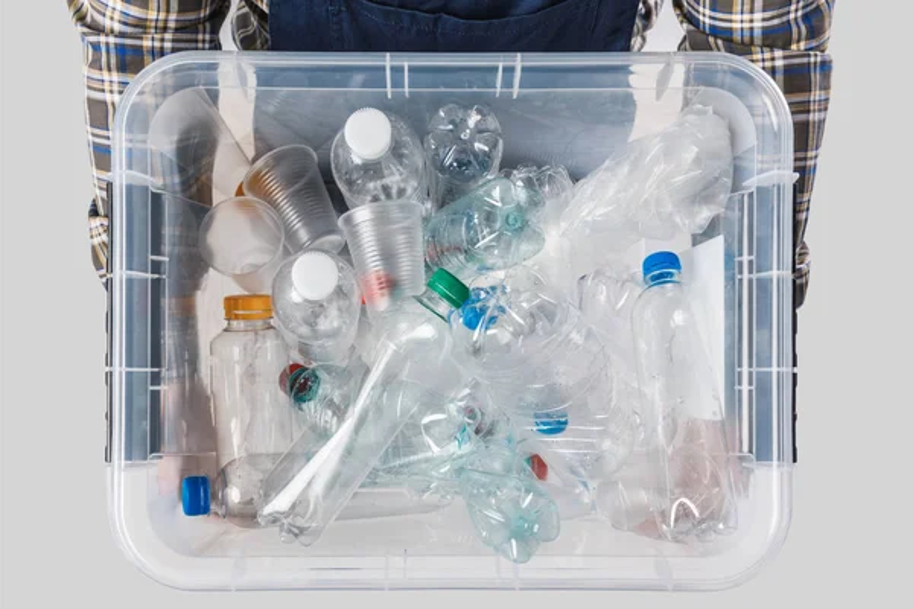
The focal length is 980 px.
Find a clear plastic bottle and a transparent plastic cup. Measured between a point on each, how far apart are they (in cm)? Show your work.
Clear plastic bottle: at (679, 413), depth: about 76.2 cm
Transparent plastic cup: at (195, 148), depth: about 79.0 cm
Offset across the image: about 43.6 cm
Depth offset = 79.0 - 76.2 = 2.8 cm
Total distance = sqrt(offset across the image^2 + depth offset^2) = sqrt(43.6^2 + 2.8^2) = 43.7 cm
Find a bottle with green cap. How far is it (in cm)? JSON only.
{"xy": [369, 414], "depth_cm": 75.3}
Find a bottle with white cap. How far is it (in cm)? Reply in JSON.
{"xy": [318, 305], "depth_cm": 73.9}
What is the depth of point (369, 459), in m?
0.749
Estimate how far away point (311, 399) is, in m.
0.741
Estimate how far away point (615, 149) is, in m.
0.825
